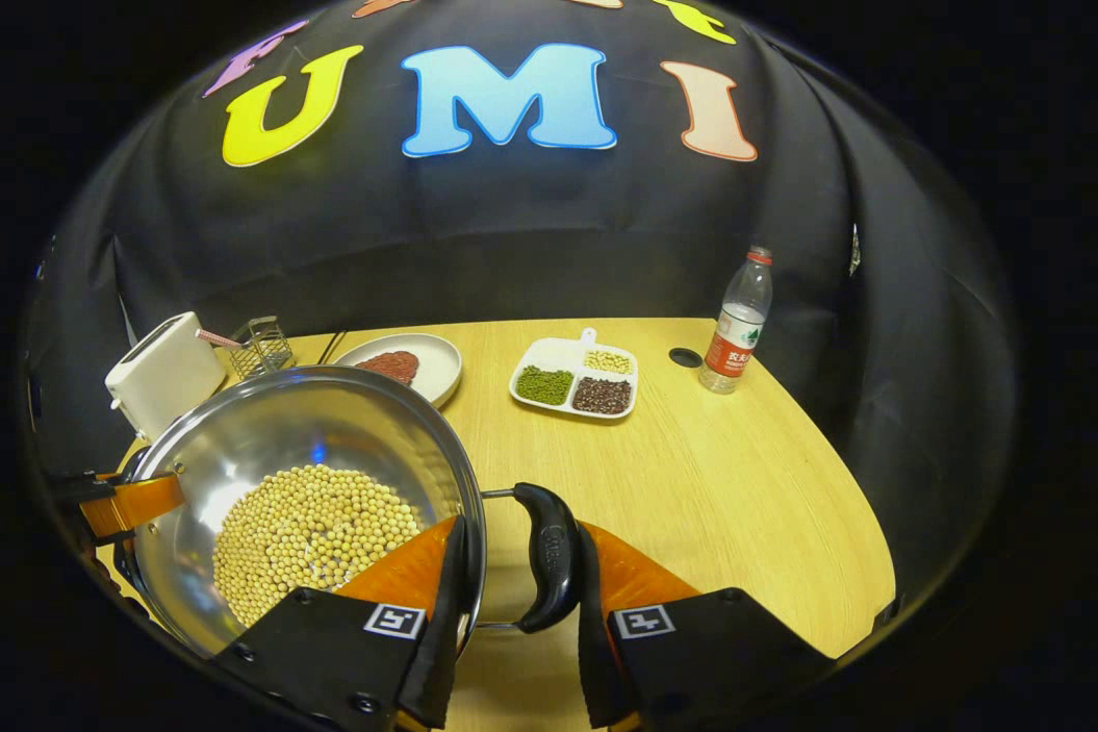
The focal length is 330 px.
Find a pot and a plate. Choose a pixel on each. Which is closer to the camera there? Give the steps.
Pot: pixel (328, 414), depth ≈ 22.9 cm
Plate: pixel (554, 352), depth ≈ 48.2 cm
Comparison: 22.9 < 48.2
Closer: pot
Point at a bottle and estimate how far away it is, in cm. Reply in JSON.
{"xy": [748, 295], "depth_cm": 33.1}
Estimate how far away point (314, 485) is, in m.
0.211
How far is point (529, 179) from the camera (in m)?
0.454
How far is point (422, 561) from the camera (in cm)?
10.0
